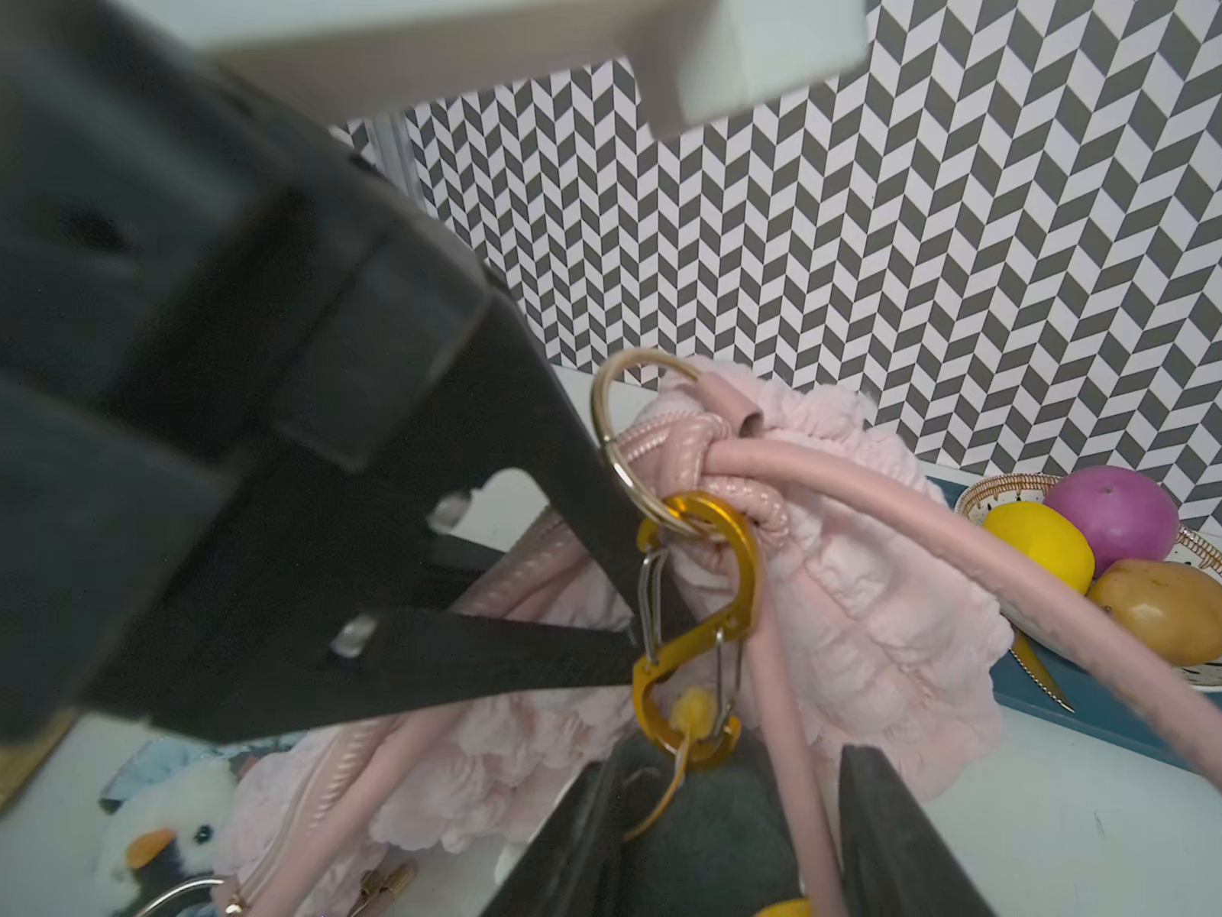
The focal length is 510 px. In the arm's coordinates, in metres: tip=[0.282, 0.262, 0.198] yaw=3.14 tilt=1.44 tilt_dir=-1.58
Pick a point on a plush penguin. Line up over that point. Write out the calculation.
Plush penguin: at (156, 851)
Spot straight below the gripper: below the picture
Gap right in the picture ≈ -0.228 m
Gap up in the picture ≈ 0.049 m
Picture right, in the arm's axes = (cos(yaw), sin(yaw)) = (cos(3.14), sin(3.14)) = (-1.000, 0.002)
Picture up, in the arm's axes = (-sin(yaw), cos(yaw)) = (-0.002, -1.000)
Move = gap right × picture right + gap up × picture up = -0.228 × (-1.000, 0.002) + 0.049 × (-0.002, -1.000) = (0.228, -0.049) m
New position = tip + move = (0.282, 0.262) + (0.228, -0.049) = (0.510, 0.213) m
Distance to move = √(0.228² + (-0.049)²) = 0.233 m
Lined up already (within 0.02 m)? 0.233 ≥ 0.02, so no
